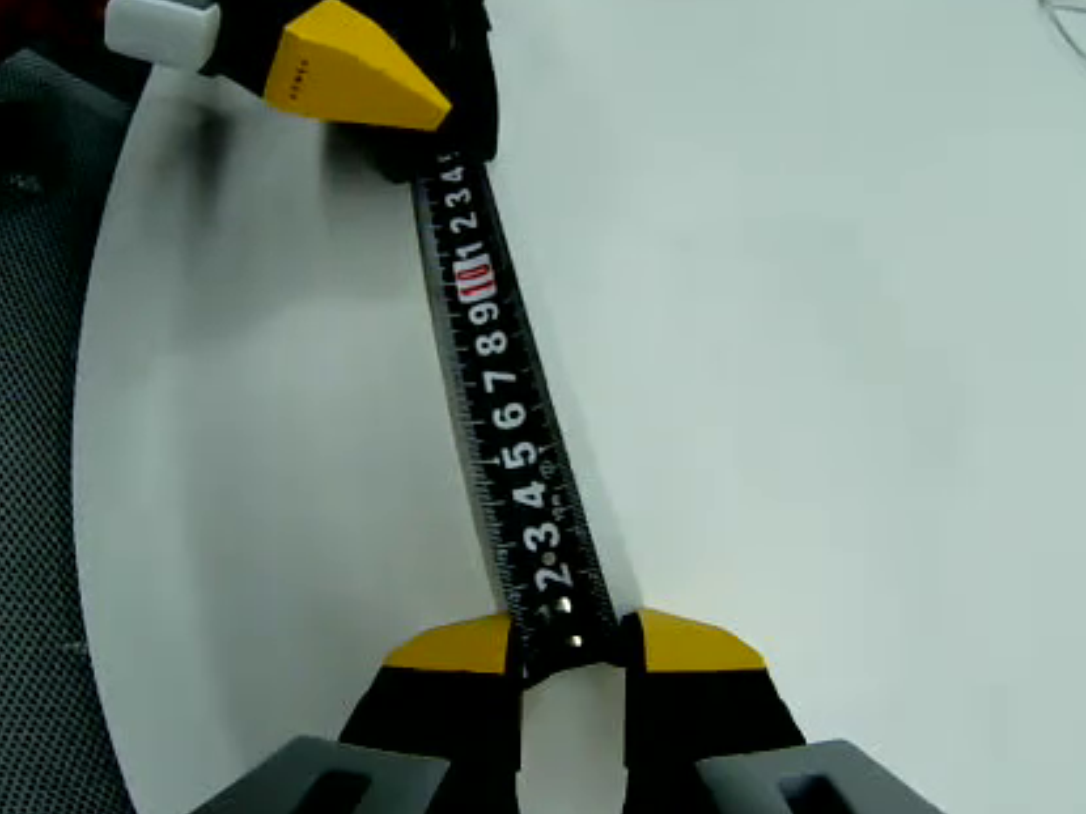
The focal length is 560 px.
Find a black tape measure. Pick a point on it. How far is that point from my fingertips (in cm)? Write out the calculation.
Where the fingertips would meet: pixel (594, 591), depth ≈ 12.5 cm
Black tape measure: pixel (522, 482), depth ≈ 11.8 cm
Ahead = object depth - fingertip depth = 11.8 - 12.5 = -0.7 cm
Right of the fingertips ≈ -1.6 cm
Down from the fingertips ≈ -3.0 cm
Distance = √(ahead² + right² + down²) = √((-0.7)² + (-1.6)² + (-3.0)²) = 3.5 cm
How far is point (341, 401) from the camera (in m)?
0.145
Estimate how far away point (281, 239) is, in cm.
16.7
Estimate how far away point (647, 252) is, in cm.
16.1
